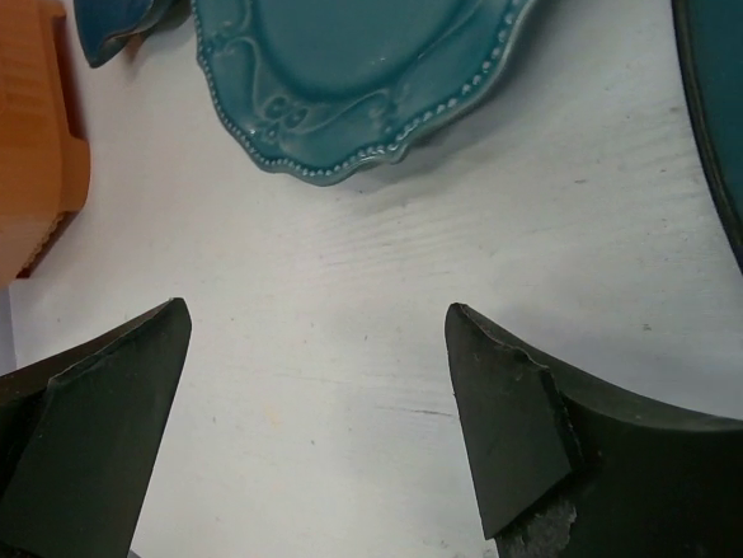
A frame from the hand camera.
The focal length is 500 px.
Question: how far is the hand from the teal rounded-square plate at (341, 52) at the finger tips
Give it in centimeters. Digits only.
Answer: 11.3

